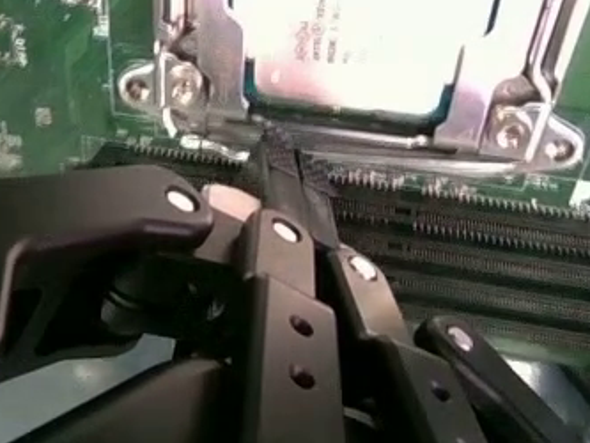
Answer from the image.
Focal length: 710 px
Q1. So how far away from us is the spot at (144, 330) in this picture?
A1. It's 4.2 inches away.

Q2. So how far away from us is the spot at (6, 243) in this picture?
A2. It's 3.2 inches away.

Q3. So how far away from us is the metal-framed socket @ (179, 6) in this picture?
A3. It's 5.6 inches away.

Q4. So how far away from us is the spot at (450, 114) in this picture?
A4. It's 5.8 inches away.

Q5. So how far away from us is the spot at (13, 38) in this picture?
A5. It's 6.2 inches away.

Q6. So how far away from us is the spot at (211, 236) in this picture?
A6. It's 4.6 inches away.

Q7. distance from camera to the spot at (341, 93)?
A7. Maybe 5.8 inches.

